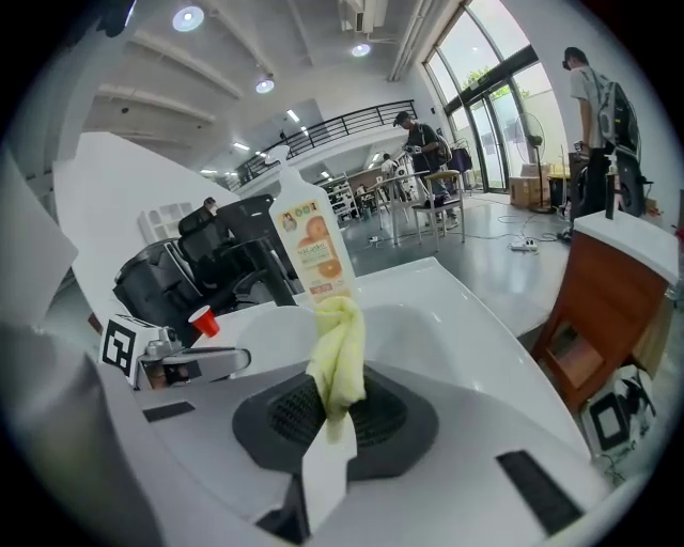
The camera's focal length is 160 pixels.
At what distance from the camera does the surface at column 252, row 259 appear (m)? It's about 0.292 meters away.
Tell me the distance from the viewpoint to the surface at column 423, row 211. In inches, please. It's about 52.6 inches away.
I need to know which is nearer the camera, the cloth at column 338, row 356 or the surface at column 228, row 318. Should be the cloth at column 338, row 356.
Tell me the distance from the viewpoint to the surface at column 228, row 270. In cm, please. I'd say 117.8 centimeters.
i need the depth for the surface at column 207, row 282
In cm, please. Its depth is about 112.3 centimeters.
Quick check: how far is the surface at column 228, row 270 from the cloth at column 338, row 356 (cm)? Looks like 144.7 centimeters.
